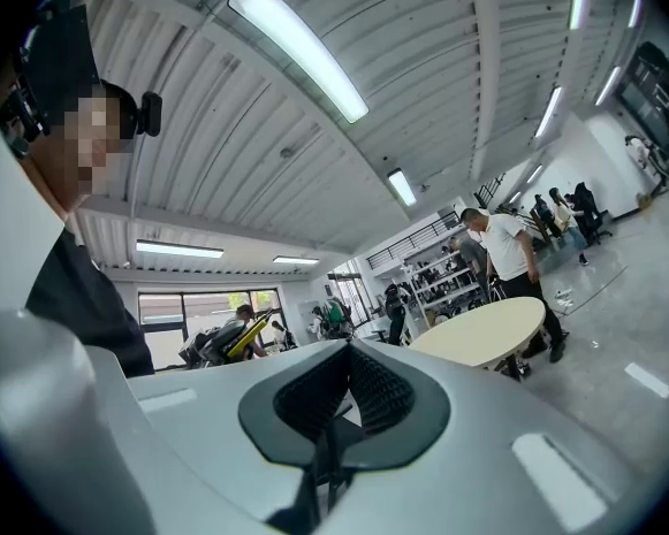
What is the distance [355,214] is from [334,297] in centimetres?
339.3

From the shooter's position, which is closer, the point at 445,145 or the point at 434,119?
the point at 434,119

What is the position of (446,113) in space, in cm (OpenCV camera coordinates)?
(135.8, -191.2, 142.6)

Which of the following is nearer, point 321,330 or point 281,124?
point 281,124

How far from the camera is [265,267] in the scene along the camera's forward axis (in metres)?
4.302

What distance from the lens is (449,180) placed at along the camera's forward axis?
3017 millimetres

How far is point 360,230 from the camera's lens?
414.4 centimetres

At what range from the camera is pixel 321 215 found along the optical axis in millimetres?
2986

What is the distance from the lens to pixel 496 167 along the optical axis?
2.732 meters

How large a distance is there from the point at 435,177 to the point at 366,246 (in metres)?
2.548

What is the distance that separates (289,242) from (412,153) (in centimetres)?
256.1

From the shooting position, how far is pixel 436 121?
1.548 metres

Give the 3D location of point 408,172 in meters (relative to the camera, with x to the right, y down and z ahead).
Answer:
(1.197, -1.569, 2.455)

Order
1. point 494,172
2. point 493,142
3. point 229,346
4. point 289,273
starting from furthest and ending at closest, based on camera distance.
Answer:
point 289,273, point 494,172, point 493,142, point 229,346

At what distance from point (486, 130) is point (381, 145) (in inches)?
70.16

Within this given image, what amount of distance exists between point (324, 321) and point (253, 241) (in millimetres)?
2550

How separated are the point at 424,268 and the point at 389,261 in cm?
302.9

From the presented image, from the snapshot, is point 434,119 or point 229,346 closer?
point 229,346

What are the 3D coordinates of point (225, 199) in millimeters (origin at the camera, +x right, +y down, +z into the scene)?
(-1361, -814, 1878)

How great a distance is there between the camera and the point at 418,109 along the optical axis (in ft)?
4.503

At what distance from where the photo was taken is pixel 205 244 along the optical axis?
253.0cm

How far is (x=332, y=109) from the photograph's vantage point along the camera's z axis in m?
1.247

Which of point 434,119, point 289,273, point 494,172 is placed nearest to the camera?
point 434,119
